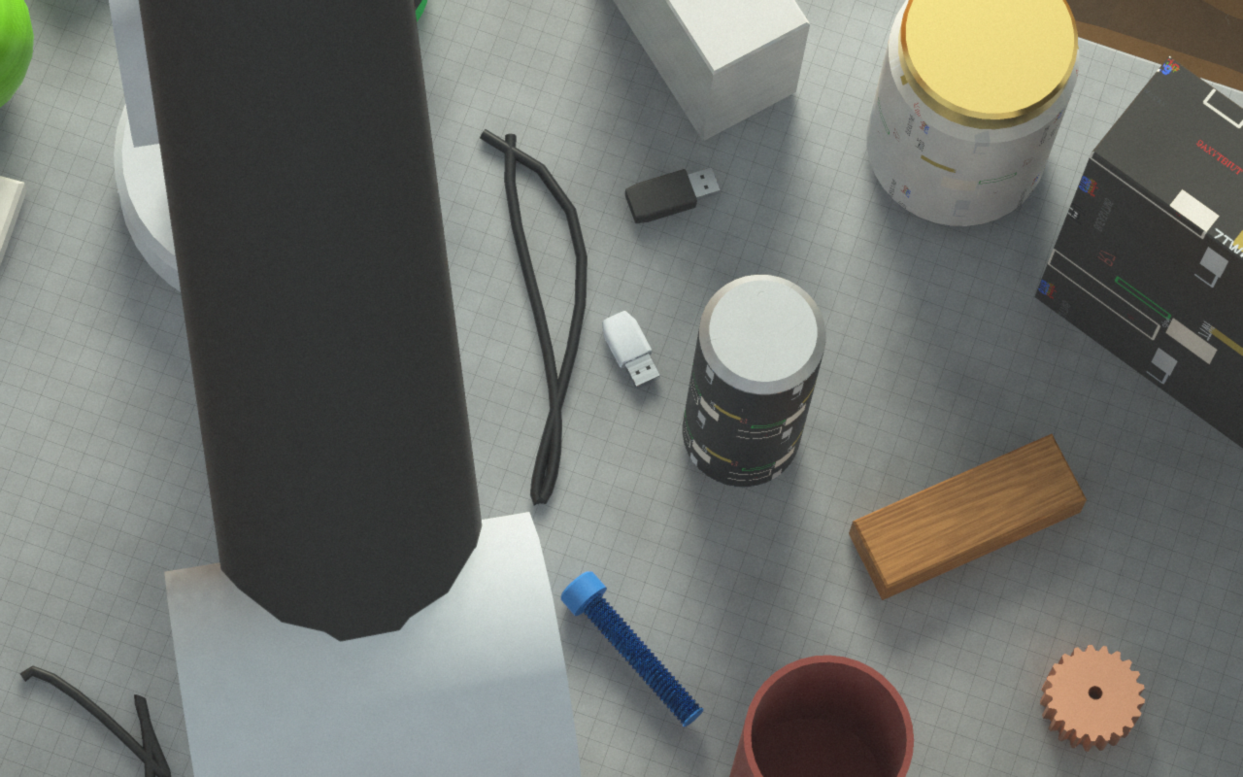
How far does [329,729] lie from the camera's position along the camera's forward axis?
1.170m

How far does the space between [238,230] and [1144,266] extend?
0.653 metres

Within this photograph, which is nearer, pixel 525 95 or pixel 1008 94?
pixel 1008 94

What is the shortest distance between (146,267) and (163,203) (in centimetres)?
4.0

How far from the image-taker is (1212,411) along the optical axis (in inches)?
70.49

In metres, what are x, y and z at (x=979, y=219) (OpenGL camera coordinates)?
(0.162, 0.076, -1.821)

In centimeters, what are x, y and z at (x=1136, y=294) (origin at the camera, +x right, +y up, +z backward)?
(22.4, 4.1, -174.5)

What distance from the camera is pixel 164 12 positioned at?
115.2 centimetres

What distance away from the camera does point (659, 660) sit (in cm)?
174.6

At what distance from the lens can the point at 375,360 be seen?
1.163 m

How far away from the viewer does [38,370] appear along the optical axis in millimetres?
1791

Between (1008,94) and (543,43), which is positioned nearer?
(1008,94)

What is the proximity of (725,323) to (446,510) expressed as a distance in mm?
497

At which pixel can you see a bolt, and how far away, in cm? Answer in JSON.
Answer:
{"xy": [629, 645], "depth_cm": 174.4}

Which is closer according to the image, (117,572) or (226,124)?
(226,124)

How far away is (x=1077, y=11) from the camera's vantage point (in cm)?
259.7

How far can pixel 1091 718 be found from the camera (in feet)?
5.704

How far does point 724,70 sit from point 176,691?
0.363 m
